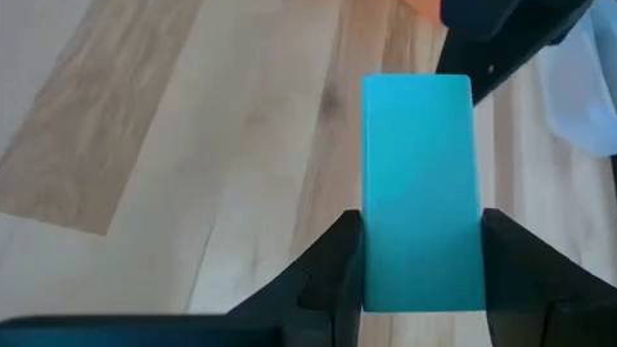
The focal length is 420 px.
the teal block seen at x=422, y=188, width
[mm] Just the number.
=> 28
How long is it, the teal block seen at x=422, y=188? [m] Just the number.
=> 0.058
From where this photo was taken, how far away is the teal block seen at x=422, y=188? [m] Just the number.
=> 0.101
